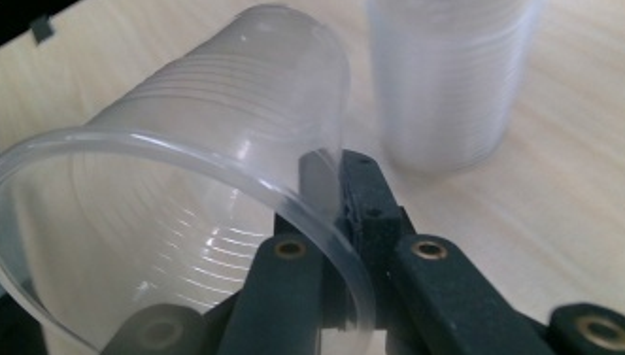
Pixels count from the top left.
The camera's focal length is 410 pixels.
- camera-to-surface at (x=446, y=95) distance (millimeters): 182
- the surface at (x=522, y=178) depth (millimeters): 218
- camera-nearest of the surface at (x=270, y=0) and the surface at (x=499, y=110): surface at (x=499, y=110)
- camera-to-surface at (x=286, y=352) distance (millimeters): 51
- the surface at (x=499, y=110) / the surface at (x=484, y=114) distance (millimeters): 10
